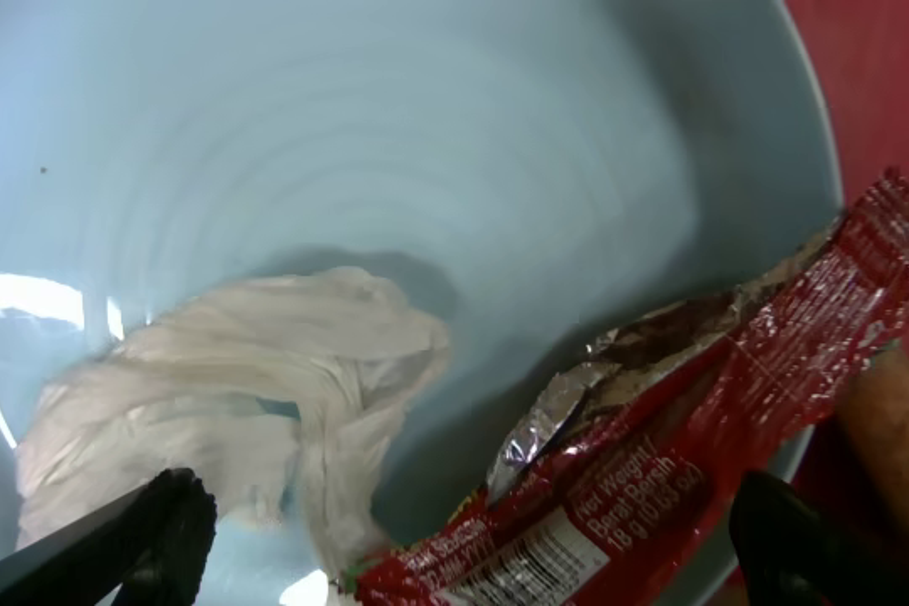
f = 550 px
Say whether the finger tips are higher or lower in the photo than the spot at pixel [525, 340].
In the photo, the finger tips appear lower than the spot at pixel [525, 340].
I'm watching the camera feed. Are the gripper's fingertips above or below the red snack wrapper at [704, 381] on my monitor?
In the picture, the gripper's fingertips are below the red snack wrapper at [704, 381].
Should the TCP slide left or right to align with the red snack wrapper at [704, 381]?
That's right.
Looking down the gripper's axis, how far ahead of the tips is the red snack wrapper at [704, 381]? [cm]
1.5 cm from the fingertips.
